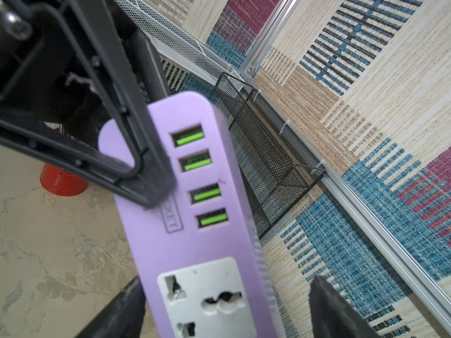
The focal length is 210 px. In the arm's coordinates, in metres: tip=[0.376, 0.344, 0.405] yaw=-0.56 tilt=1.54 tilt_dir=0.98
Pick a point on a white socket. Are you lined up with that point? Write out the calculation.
White socket: pixel (207, 323)
Going straight down, the gripper lands at: (230, 292)
Offset right in the picture ≈ -0.008 m
Offset up in the picture ≈ -0.012 m
Picture right, in the arm's axes = (cos(yaw), sin(yaw)) = (cos(-0.56), sin(-0.56)) = (0.847, -0.531)
Picture up, in the arm's axes = (-sin(yaw), cos(yaw)) = (0.531, 0.847)
Move = offset right · picture right + offset up · picture up = -0.008 · (0.847, -0.531) + (-0.012) · (0.531, 0.847) = (-0.013, -0.006) m
New position = tip + move = (0.376, 0.344) + (-0.013, -0.006) = (0.363, 0.338) m
Length of the move = √((-0.013)² + (-0.006)²) = 0.014 m
Lined up (within 0.02 m)? 0.014 < 0.02, so yes
